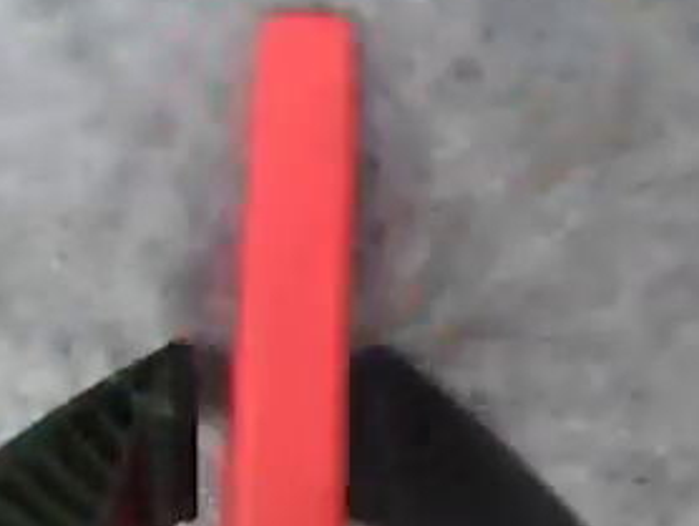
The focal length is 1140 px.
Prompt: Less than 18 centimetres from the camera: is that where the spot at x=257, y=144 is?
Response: Yep.

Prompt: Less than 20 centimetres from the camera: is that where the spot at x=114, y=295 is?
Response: Yep.

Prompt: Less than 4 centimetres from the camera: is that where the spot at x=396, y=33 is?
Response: Nope.

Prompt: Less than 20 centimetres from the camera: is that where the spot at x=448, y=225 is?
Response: Yep.

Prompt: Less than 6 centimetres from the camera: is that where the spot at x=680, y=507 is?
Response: Nope.

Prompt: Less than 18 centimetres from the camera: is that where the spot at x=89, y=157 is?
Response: Yep.

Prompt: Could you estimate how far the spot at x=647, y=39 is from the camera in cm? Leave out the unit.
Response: 10

